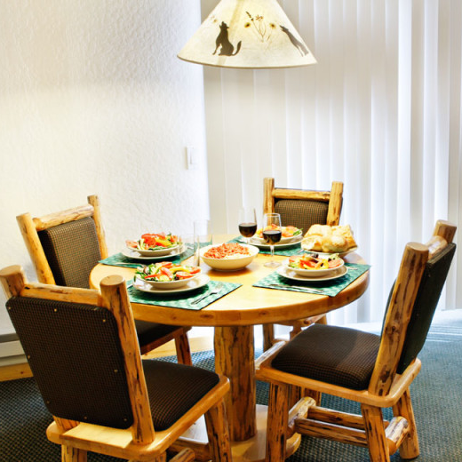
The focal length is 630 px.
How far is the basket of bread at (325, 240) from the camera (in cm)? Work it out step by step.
Endpoints: (301, 243), (357, 244)
Actual size ≈ 20.8 cm
Size in pixels = sqrt((357 - 301)^2 + (244 - 243)^2) = 56 px
Depth = focal length * actual size / size in pixels = 630 * 20.8 / 56 = 234.0 cm
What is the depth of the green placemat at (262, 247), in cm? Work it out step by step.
Endpoints: (231, 241), (300, 246)
Actual size ≈ 27.0 cm
Size in pixels = sqrt((300 - 231)^2 + (246 - 241)^2) = 69 px
Depth = focal length * actual size / size in pixels = 630 * 27.0 / 69 = 246.5 cm
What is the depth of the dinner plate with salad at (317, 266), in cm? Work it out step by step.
Endpoints: (281, 266), (346, 267)
Actual size ≈ 21.4 cm
Size in pixels = sqrt((346 - 281)^2 + (267 - 266)^2) = 65 px
Depth = focal length * actual size / size in pixels = 630 * 21.4 / 65 = 207.4 cm
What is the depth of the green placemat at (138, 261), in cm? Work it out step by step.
Endpoints: (100, 263), (194, 251)
Actual size ≈ 35.3 cm
Size in pixels = sqrt((194 - 100)^2 + (263 - 251)^2) = 95 px
Depth = focal length * actual size / size in pixels = 630 * 35.3 / 95 = 234.1 cm
